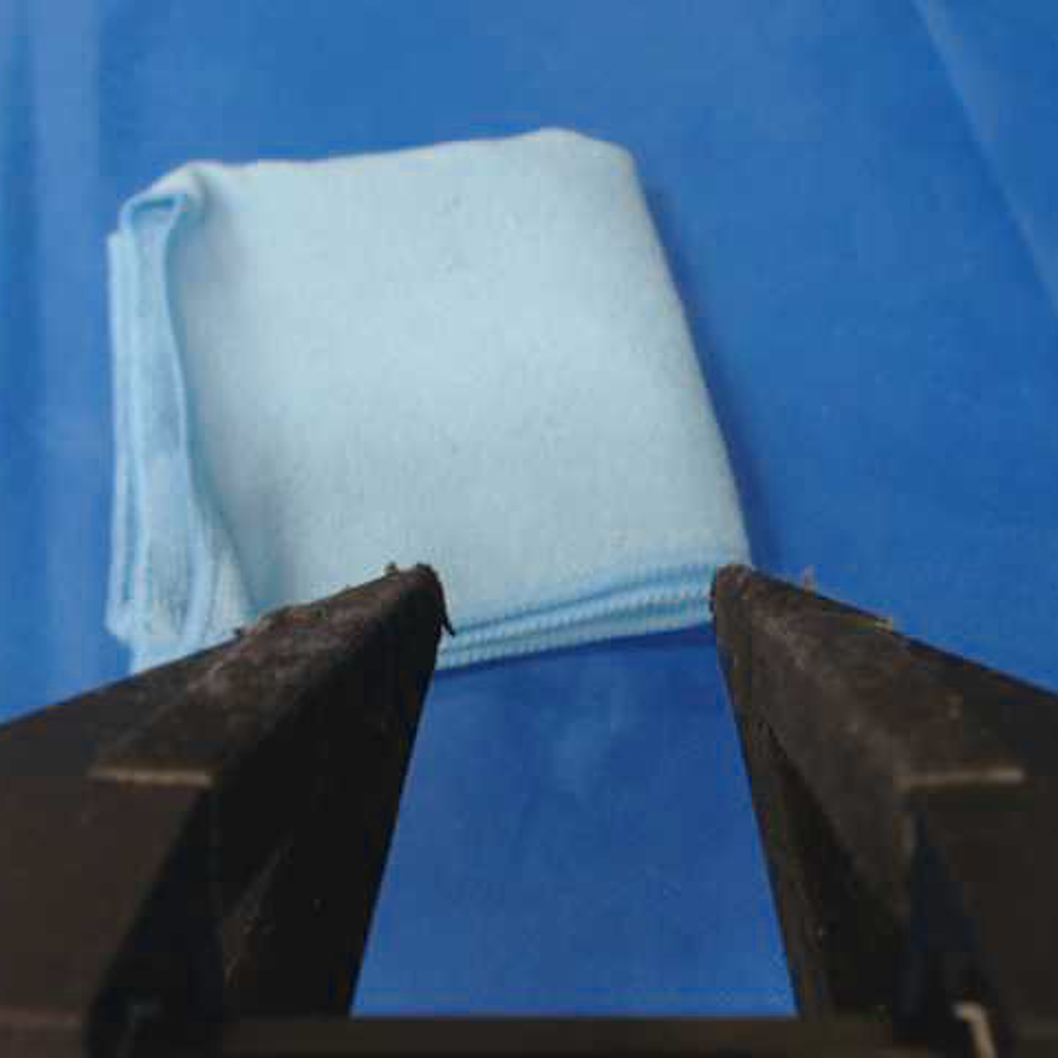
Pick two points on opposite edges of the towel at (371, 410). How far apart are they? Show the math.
Real span: about 14.9 cm
Edges: (118, 434), (702, 379)
Span in pixels = sqrt((702 - 118)^2 + (434 - 379)^2) = 587 px
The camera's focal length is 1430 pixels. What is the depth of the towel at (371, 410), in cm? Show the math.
Distance = focal length * real span / span in pixels = 1430 * 14.9 / 587 = 36.3 cm
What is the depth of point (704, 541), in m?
0.339
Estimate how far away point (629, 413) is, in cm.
35.5
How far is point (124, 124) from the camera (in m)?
0.428
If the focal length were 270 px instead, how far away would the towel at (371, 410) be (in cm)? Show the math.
Distance = focal length * real span / span in pixels = 270 * 14.9 / 587 = 6.9 cm
